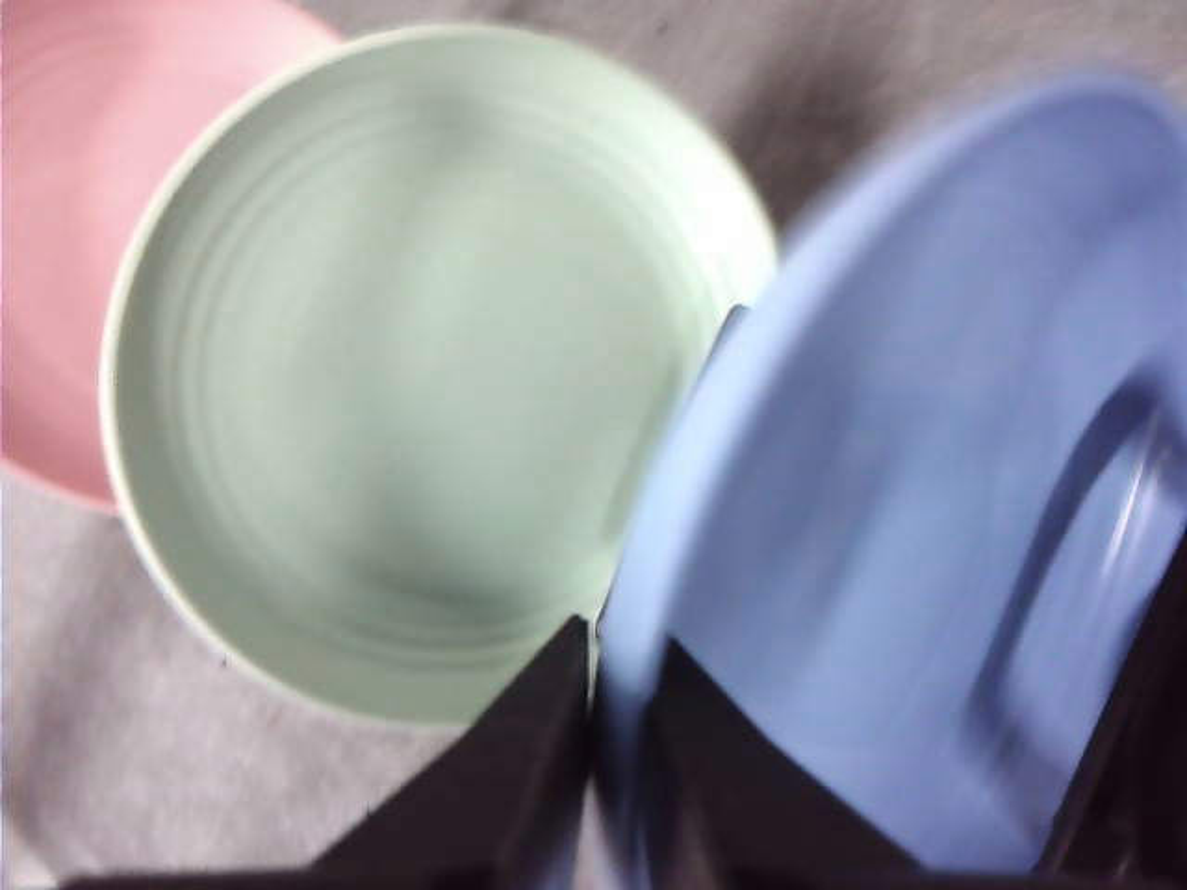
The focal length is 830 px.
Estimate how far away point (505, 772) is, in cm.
8.0
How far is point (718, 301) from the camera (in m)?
0.264
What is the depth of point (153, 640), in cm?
42.5
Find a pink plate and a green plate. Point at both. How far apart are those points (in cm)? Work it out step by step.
Pink plate: pixel (76, 221), depth ≈ 31.2 cm
Green plate: pixel (418, 369), depth ≈ 25.5 cm
Difference across the image ≈ 15.2 cm
Depth difference = 31.2 − 25.5 = 5.7 cm
Straight-line distance = √(difference across the image² + depth difference²) = √(15.2² + 5.7²) = 16.2 cm
